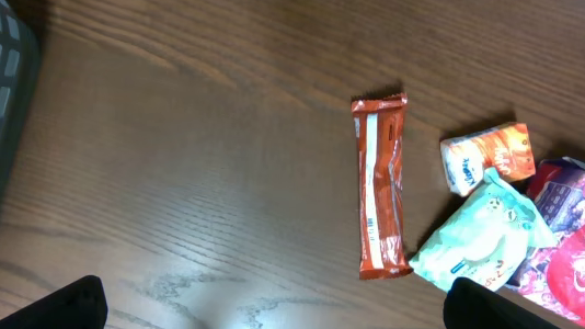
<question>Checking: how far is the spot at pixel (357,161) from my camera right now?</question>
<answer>Roughly 36.0 centimeters.</answer>
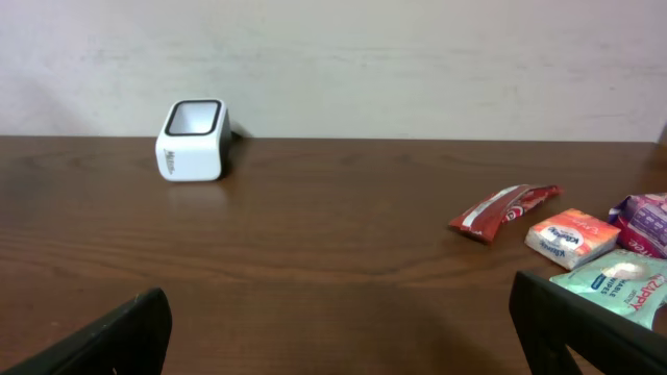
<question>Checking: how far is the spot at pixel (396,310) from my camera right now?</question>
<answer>Roughly 29.5 centimeters.</answer>
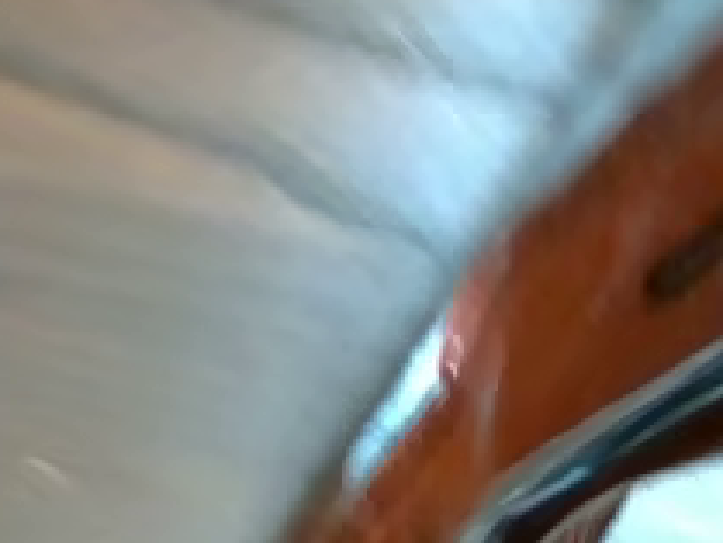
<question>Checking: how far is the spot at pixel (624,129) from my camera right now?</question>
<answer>Roughly 10.3 centimeters.</answer>
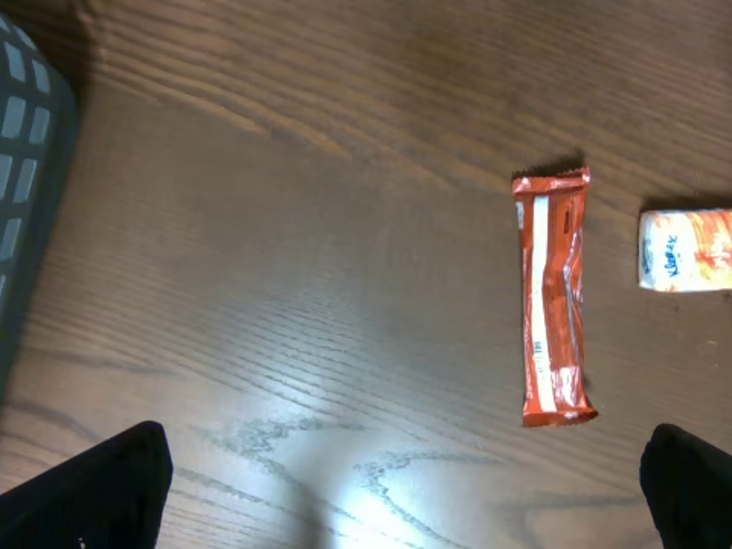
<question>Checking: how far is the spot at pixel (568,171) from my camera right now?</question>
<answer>Roughly 34.0 centimeters.</answer>
